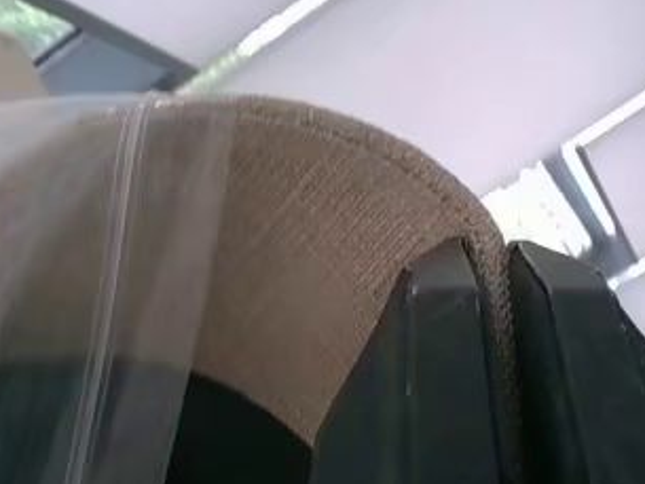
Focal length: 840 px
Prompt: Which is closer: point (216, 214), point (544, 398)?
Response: point (544, 398)

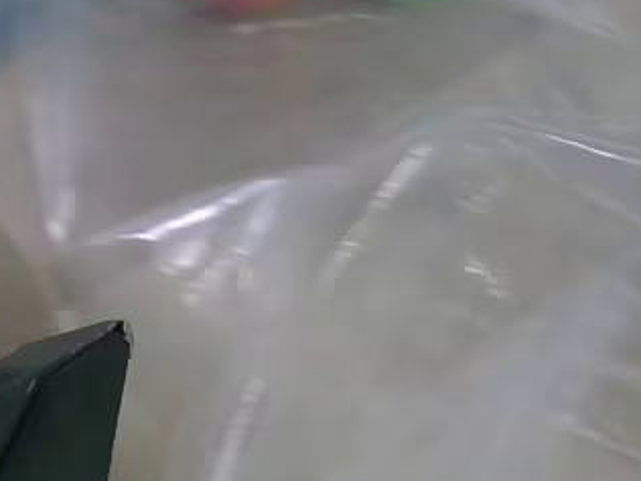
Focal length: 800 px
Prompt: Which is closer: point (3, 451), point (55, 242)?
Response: point (3, 451)

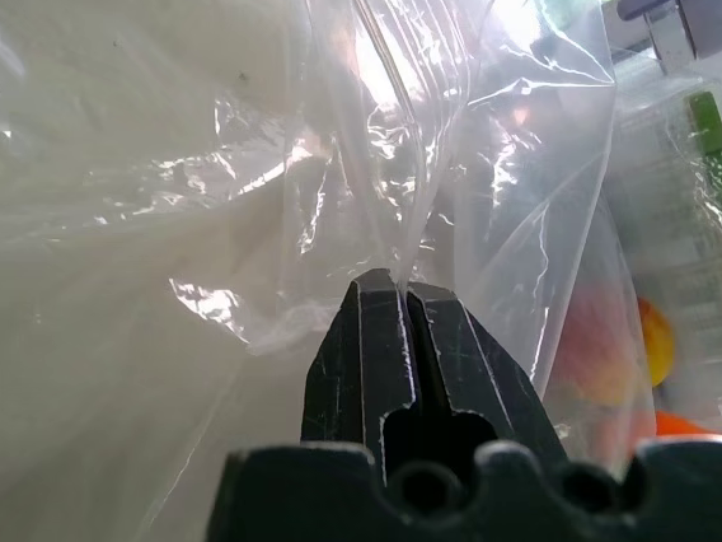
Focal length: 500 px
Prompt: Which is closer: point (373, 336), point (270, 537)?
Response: point (270, 537)

